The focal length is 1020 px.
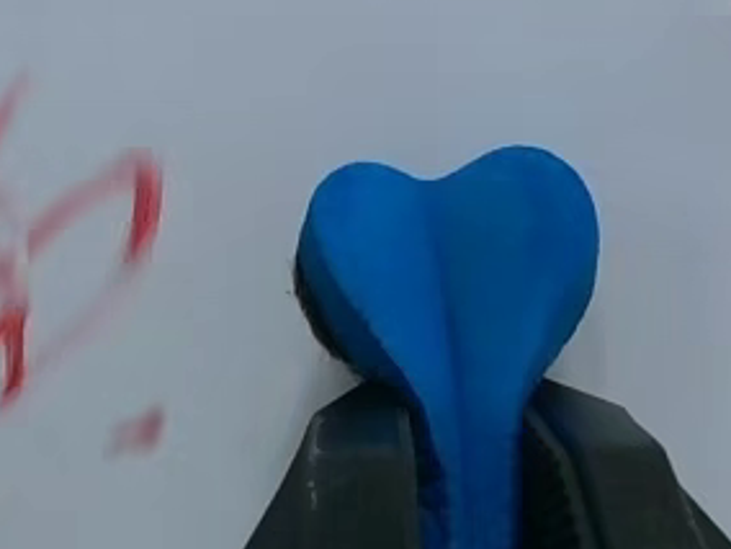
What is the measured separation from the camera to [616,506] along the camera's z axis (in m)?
0.070

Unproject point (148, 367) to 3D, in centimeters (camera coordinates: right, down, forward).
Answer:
(-2.7, 1.1, 12.4)

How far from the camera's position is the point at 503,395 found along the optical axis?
87 millimetres

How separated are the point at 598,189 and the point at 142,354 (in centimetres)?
5.8

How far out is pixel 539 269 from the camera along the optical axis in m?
0.093

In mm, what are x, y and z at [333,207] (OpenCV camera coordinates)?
(-3, -6, 98)

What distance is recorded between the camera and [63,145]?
5.03 inches

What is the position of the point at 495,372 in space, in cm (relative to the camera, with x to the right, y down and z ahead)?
(1.1, 0.9, 8.9)

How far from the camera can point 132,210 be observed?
0.125 metres

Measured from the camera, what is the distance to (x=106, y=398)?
0.410 ft

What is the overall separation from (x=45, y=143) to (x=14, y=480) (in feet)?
0.141

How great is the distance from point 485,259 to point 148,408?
1.98 inches

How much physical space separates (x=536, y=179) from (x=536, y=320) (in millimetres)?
15

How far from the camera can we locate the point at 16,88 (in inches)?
5.10

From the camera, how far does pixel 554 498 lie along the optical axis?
75 millimetres

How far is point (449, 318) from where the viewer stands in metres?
0.094
